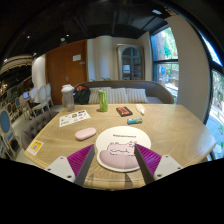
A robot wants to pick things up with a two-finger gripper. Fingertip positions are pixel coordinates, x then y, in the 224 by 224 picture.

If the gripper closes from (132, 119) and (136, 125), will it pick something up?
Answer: Yes

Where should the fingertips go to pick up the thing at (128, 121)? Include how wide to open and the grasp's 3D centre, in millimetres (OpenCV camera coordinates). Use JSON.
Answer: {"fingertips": [[126, 122], [142, 123]], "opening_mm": 90, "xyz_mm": [124, 60, 463]}

